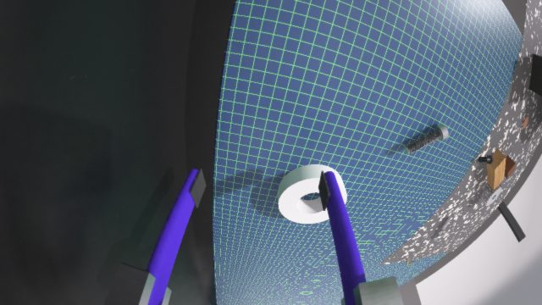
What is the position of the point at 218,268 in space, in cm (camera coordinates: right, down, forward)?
(-10.7, 23.5, 33.7)

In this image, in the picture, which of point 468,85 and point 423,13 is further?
point 468,85

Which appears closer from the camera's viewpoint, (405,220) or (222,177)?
(222,177)

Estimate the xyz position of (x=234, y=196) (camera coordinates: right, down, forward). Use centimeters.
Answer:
(-4.0, 4.8, 20.7)

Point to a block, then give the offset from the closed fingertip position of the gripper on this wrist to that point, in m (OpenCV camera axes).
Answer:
(490,169), offset (0.352, 0.008, 0.022)

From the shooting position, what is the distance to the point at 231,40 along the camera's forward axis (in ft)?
0.393

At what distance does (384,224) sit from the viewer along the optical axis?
0.785 feet

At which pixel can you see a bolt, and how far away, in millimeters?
(427,139), 146 millimeters

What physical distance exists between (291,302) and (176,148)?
2.013ft

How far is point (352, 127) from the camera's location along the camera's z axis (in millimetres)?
156

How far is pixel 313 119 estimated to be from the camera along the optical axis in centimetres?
15.4

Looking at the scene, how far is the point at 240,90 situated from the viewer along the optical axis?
14.1cm

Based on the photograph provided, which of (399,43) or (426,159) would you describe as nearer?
(399,43)

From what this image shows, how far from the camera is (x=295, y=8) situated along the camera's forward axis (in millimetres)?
106

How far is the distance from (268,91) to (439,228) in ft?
1.330

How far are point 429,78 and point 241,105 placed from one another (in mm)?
167

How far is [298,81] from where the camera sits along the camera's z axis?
0.136 meters

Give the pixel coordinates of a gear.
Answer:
[486, 194]

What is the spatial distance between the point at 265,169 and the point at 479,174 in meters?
0.344

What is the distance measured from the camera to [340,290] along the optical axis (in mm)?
428
